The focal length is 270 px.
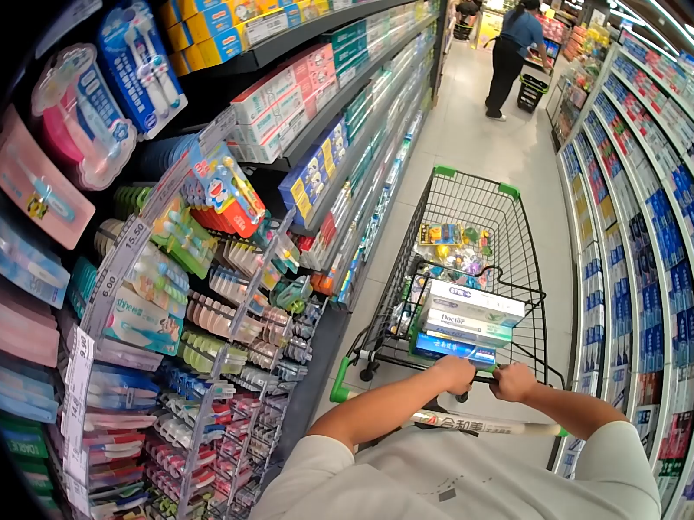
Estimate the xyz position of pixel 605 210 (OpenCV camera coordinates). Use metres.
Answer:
(1.661, -0.361, 1.085)

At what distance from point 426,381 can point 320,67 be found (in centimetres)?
67.1

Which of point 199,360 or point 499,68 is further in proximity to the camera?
point 499,68

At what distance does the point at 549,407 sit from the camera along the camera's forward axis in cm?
31.1

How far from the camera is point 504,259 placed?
886mm

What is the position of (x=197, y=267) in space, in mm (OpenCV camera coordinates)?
(-283, 10, 443)

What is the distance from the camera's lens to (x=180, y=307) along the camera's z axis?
15.98 inches

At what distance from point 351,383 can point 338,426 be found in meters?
0.967

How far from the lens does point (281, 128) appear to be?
441 millimetres

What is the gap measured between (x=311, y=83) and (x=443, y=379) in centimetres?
64.8

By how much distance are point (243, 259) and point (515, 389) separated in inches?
25.92

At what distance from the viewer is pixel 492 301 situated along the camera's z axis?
1.800 feet

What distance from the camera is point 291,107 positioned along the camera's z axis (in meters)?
0.447

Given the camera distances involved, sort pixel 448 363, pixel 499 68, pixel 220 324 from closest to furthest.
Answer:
1. pixel 448 363
2. pixel 220 324
3. pixel 499 68

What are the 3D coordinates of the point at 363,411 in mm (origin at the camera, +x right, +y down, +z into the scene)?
(19, 226, 350)

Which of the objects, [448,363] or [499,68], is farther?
[499,68]

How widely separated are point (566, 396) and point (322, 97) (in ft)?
2.513

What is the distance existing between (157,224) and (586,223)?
2170 mm

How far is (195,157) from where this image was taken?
0.328 metres

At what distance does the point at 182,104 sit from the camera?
27.4 cm

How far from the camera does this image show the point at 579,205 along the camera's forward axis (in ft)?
4.582

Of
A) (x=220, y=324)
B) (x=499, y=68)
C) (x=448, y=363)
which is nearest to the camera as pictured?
(x=448, y=363)
